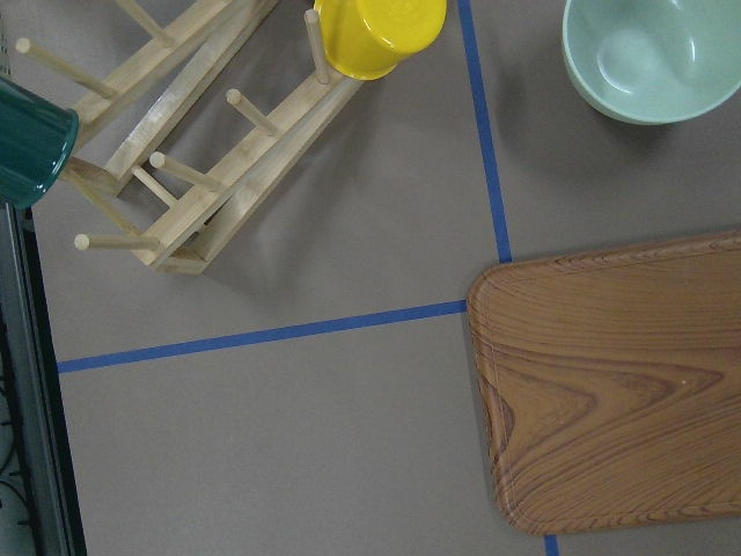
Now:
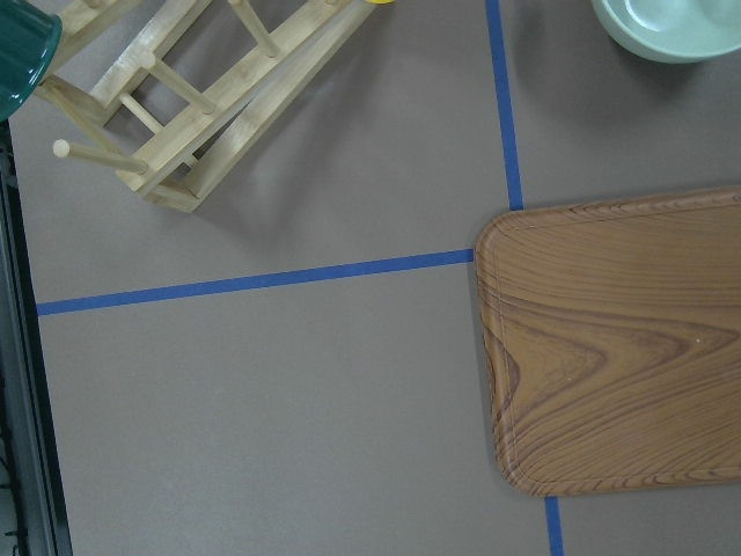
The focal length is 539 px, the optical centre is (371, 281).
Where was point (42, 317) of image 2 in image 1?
[62, 375]
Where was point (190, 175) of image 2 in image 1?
[198, 241]
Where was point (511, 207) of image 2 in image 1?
[500, 260]
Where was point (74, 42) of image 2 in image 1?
[90, 129]
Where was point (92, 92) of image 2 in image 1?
[106, 166]
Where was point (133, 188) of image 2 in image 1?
[146, 262]
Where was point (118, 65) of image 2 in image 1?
[130, 141]
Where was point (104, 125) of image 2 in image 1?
[118, 195]
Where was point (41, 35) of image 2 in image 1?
[61, 131]
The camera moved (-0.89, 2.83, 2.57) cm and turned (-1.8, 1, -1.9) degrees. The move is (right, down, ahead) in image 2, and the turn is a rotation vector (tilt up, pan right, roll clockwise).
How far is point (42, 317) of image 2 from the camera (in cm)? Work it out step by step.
In image 1: (62, 375)
Lens distortion: small
Without the rotation = (62, 375) rotated by (1.8, -1, 1.9) degrees = (48, 348)
Shift in y = 348 - 317 = 31 px
Pixels from centre = 348 - 281 = 67 px
Depth = (focal length * move down - pixels from centre * move ahead) / shift = (539 * 2.83 - 67 * 2.57) / 31 = (1525.37 - 172.19) / 31 = 1353.18 / 31 = 43.7 cm
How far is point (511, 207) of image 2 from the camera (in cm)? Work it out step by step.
In image 1: (500, 260)
Lens distortion: small
Without the rotation = (500, 260) rotated by (1.8, -1, 1.9) degrees = (491, 247)
Shift in y = 247 - 207 = 40 px
Pixels from centre = 247 - 281 = -34 px
Depth = (focal length * move down - pixels from centre * move ahead) / shift = (539 * 2.83 - (-34) * 2.57) / 40 = (1525.37 - (-87.38)) / 40 = 1612.75 / 40 = 40.3 cm
